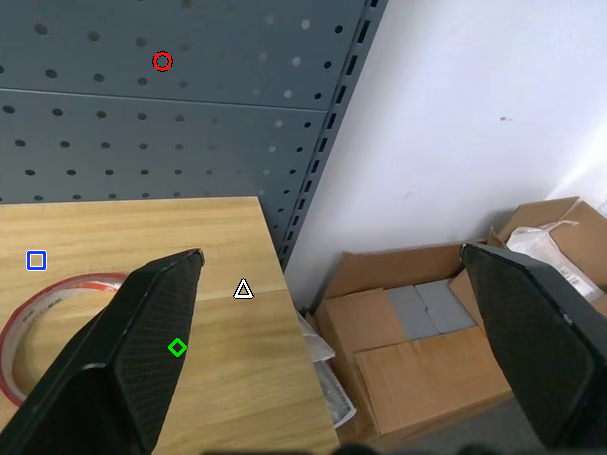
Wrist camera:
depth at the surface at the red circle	238mm
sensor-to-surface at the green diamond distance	83mm
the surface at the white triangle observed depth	281mm
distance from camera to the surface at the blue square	258mm
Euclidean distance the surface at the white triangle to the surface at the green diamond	200mm
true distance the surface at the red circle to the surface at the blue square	163mm
